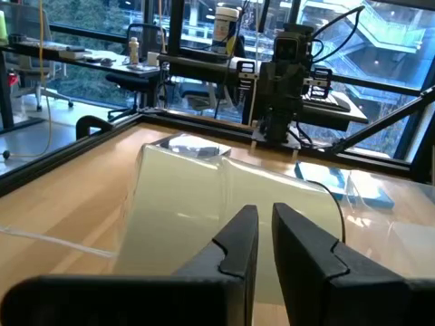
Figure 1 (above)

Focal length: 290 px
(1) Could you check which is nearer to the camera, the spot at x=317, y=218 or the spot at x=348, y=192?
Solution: the spot at x=317, y=218
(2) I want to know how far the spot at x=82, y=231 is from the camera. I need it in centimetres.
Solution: about 36.6cm
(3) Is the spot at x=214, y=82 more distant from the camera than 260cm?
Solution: no
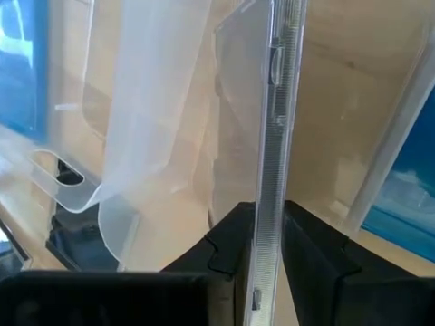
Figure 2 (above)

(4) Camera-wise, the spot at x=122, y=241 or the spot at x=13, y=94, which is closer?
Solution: the spot at x=122, y=241
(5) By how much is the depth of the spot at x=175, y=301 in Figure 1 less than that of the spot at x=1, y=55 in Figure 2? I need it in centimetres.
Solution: 32.1cm
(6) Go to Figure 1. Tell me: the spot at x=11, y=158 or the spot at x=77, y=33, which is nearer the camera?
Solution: the spot at x=11, y=158
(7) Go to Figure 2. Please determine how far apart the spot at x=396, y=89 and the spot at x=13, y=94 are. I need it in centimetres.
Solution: about 40.4cm
